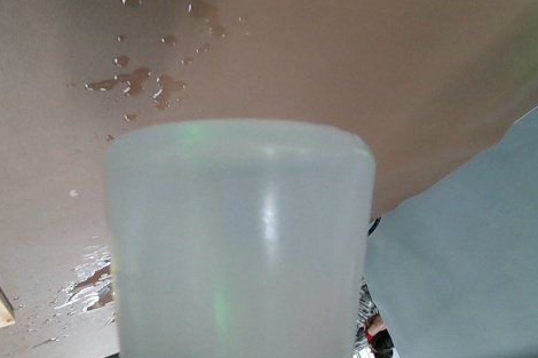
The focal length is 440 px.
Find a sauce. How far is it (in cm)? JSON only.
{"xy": [242, 296], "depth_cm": 10.5}
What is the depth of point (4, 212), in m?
0.372
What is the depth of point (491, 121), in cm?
72.4
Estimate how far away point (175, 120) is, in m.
0.347
